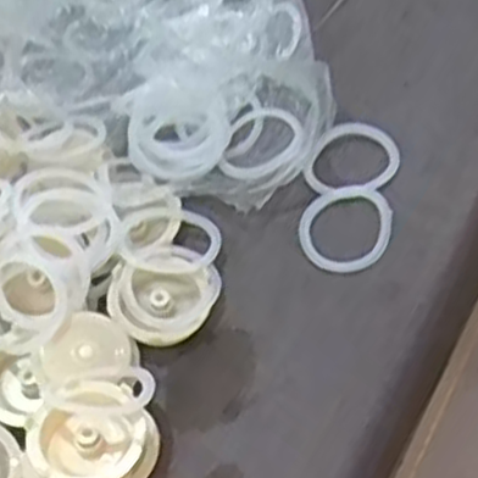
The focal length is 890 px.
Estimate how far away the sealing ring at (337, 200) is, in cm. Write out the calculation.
Edges: (297, 229), (392, 229)
Actual span ≈ 5.8 cm
Apparent span = 392 − 297 = 95 px
Depth = focal length × actual span ÷ apparent span = 890 × 5.8 ÷ 95 = 54.3 cm
